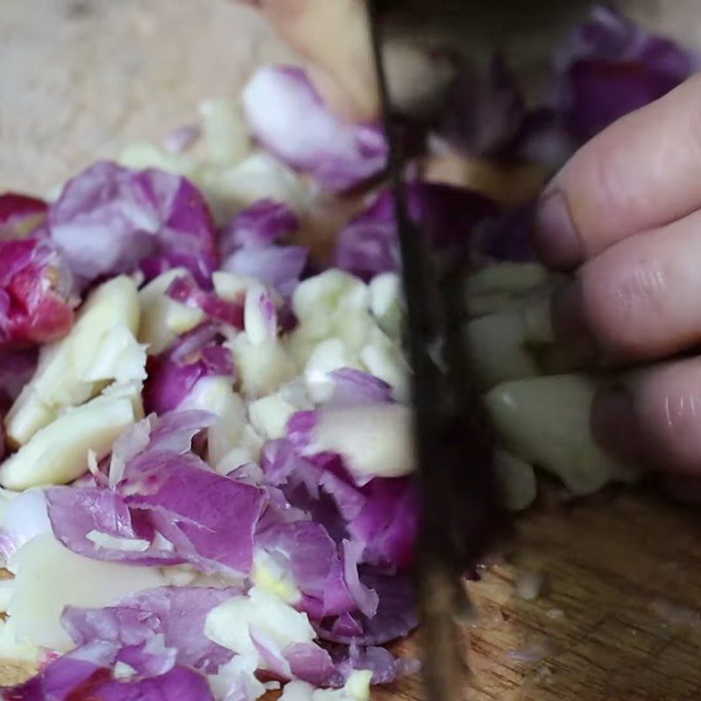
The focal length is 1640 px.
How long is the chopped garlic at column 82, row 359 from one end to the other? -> 0.030 metres.
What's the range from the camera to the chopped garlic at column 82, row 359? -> 0.257 metres.
